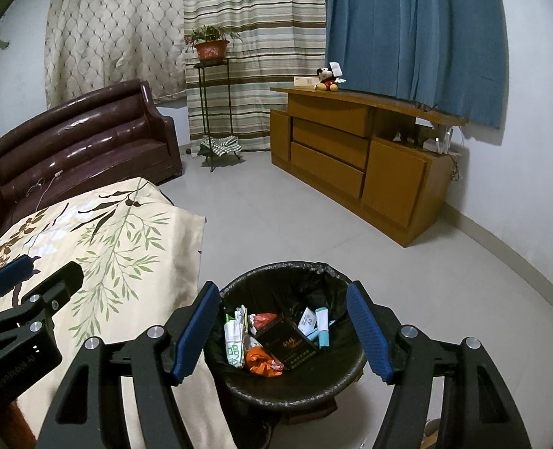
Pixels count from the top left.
[request] Can you tell how far the surface at (x=293, y=253) is from the camera?
[reply] 1.13 metres
[request] If you stretched a string from the surface at (x=314, y=268) straight to the surface at (x=153, y=172), how long would it be?
[reply] 1.76 metres
[request] Determine whether the surface at (x=210, y=64) is positioned at a distance of less than 0.75 metres from the camera. True or false?
[reply] false
